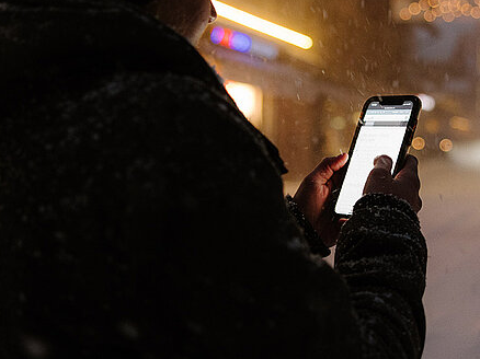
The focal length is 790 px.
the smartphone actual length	14.2 cm
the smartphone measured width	5.9 cm
